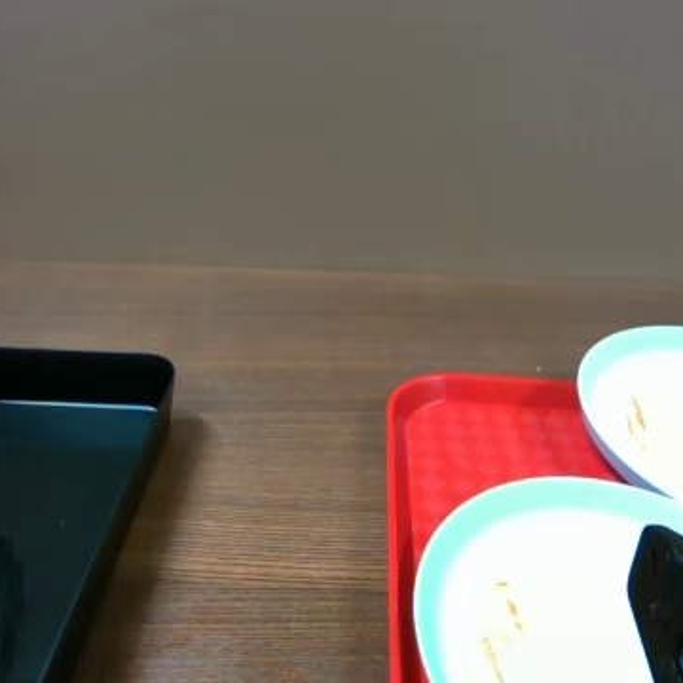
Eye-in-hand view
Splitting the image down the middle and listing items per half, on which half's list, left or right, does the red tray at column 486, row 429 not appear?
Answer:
Left.
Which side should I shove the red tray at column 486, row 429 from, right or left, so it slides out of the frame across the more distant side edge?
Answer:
Right.
